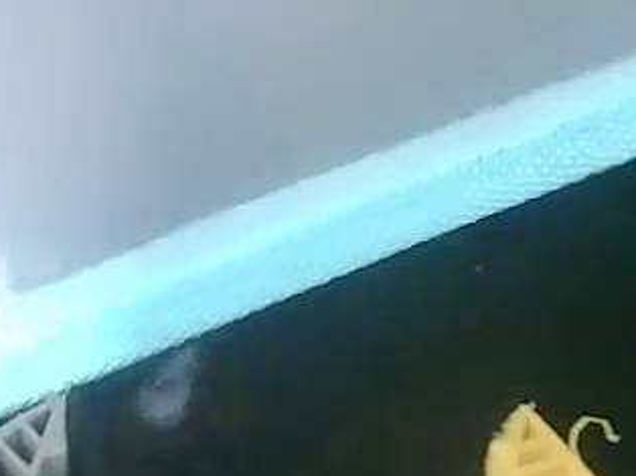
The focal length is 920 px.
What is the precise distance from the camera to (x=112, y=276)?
0.510 feet

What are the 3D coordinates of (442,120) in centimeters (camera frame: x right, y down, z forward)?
(2.0, -1.9, 15.9)

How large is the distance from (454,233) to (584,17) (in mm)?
40

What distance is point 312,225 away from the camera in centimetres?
15.8

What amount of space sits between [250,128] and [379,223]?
0.03m

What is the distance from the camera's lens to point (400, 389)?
6.48 inches

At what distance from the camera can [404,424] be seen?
166 mm

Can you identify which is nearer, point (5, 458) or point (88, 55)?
point (5, 458)

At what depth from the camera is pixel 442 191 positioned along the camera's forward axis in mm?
159

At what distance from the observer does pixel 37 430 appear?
0.12 meters

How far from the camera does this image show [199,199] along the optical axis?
15.6 cm

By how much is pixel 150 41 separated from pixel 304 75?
0.086 feet

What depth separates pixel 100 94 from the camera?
152 mm

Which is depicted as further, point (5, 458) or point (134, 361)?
point (134, 361)

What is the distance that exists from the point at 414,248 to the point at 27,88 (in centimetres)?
7.0

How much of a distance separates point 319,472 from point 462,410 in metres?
0.03

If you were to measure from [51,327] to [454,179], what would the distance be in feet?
0.24

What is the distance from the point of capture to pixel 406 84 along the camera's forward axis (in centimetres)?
15.8

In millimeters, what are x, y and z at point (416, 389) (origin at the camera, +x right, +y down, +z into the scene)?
(17, 27, 165)

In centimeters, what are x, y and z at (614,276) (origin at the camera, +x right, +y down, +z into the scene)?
(5.0, 0.7, 16.6)

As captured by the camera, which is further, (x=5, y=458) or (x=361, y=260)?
(x=361, y=260)
